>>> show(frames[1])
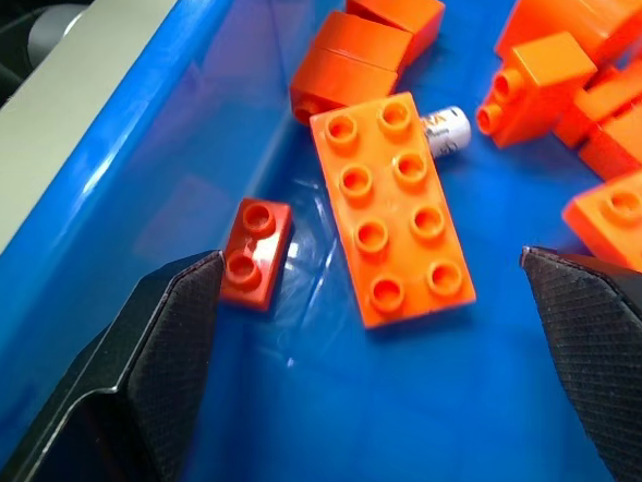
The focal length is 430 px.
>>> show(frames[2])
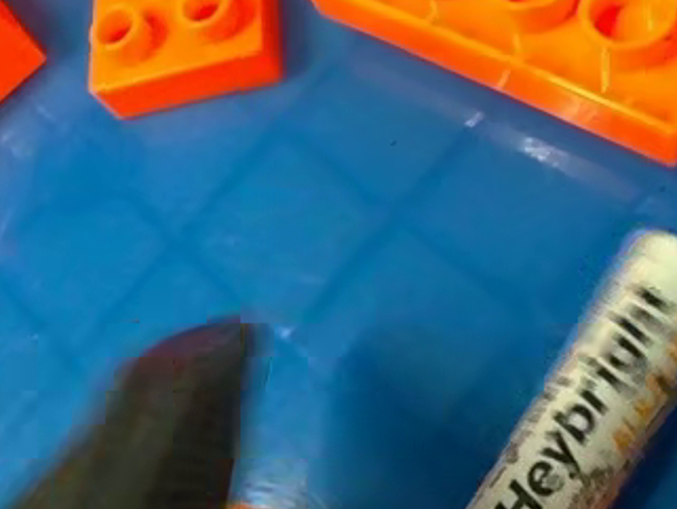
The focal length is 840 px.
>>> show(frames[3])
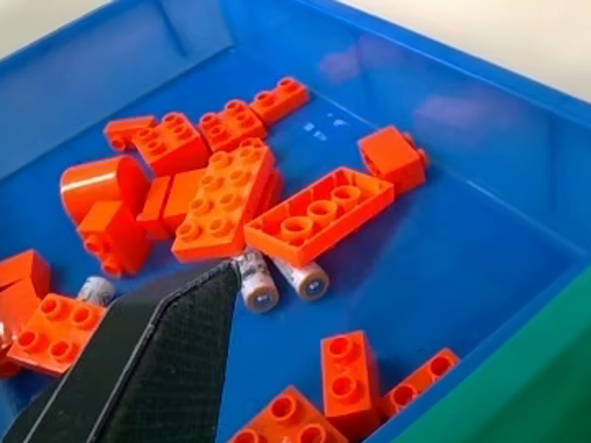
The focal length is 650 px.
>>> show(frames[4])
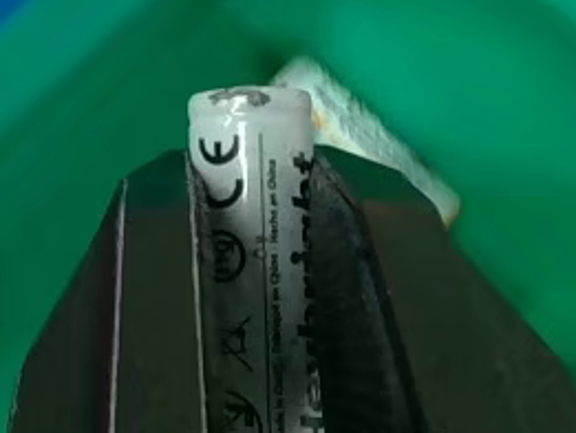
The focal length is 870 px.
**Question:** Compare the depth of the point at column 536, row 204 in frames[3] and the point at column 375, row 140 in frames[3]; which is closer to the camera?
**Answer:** The point at column 536, row 204 in frames[3].

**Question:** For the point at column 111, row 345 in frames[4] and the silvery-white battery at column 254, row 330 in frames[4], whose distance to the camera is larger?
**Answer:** The silvery-white battery at column 254, row 330 in frames[4].

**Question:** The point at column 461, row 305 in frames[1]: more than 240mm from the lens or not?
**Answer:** No.

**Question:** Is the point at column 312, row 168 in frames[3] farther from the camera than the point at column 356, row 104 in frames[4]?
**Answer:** Yes.

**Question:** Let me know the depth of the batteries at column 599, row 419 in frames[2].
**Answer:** 95mm.

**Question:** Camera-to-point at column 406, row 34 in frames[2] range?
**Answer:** 126mm.

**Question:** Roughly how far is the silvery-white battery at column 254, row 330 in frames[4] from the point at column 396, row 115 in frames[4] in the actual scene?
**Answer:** 116mm.

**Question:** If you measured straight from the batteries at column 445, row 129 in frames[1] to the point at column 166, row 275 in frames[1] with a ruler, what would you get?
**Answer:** 94mm.

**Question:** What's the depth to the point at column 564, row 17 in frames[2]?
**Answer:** 117mm.

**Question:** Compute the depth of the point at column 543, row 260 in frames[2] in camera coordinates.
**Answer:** 113mm.

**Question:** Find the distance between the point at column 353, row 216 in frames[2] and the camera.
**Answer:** 125mm.

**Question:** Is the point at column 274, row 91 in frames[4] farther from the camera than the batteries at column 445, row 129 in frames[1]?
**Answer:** No.

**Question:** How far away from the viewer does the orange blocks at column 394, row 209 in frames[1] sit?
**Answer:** 112mm.

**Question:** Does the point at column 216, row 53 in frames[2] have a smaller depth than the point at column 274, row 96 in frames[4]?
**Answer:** No.

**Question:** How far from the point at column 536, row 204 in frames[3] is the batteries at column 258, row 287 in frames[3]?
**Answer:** 113mm.

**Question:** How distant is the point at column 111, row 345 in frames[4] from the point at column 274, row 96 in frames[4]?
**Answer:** 39mm.

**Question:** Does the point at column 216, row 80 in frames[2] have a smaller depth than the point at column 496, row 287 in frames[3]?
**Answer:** Yes.

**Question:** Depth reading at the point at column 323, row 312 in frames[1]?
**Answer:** 116mm.

